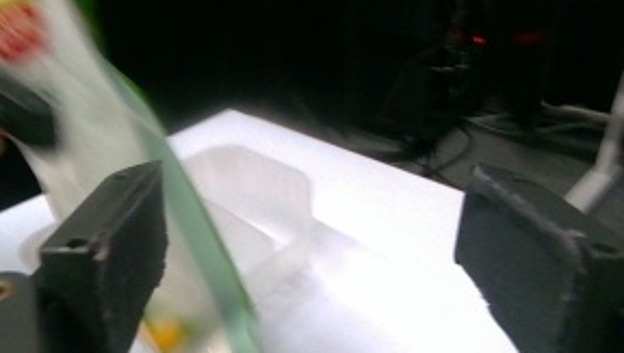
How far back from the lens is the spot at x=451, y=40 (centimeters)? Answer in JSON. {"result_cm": 193.2}
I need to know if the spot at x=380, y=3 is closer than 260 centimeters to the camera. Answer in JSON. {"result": true}
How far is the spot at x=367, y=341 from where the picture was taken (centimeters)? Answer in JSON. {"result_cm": 39.5}
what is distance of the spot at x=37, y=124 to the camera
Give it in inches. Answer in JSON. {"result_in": 7.2}
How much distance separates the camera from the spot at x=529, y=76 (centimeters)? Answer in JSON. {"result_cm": 204.4}
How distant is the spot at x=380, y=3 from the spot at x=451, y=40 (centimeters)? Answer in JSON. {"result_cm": 42.3}
